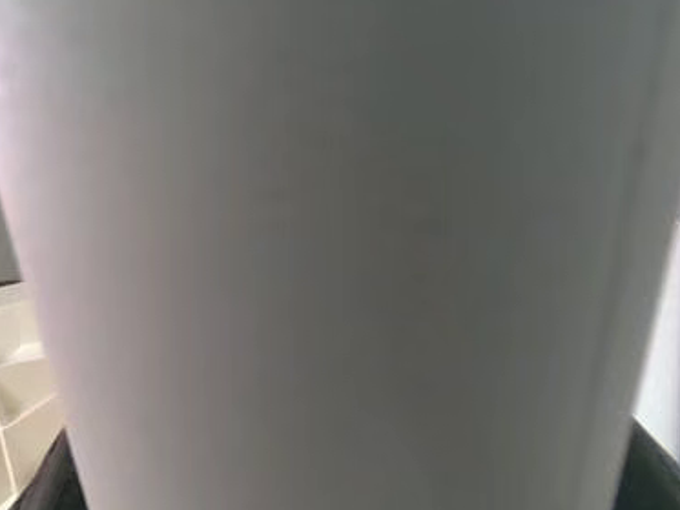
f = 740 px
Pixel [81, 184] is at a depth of 5 centimeters.
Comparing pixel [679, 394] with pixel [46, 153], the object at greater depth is pixel [679, 394].
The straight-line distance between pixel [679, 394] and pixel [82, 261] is 33 centimeters.
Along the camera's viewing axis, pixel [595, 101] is 5 centimeters out.
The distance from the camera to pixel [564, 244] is 5 centimeters.
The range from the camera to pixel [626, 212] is 5 centimeters.
